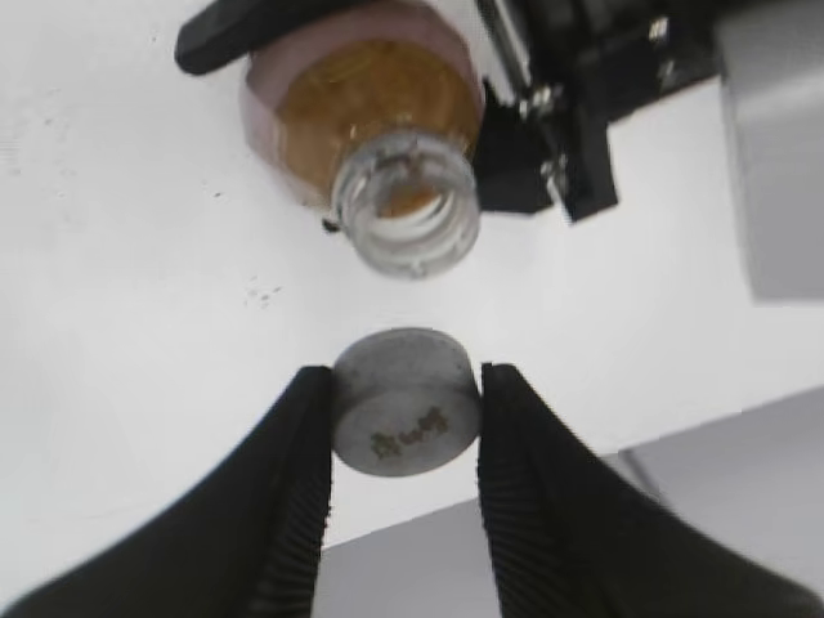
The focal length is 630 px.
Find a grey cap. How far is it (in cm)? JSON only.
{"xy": [403, 401], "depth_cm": 11.2}
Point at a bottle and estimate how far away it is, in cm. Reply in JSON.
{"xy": [367, 108], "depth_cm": 13.8}
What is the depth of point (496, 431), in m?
0.099
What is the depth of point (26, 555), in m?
0.464
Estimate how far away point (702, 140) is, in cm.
38.4
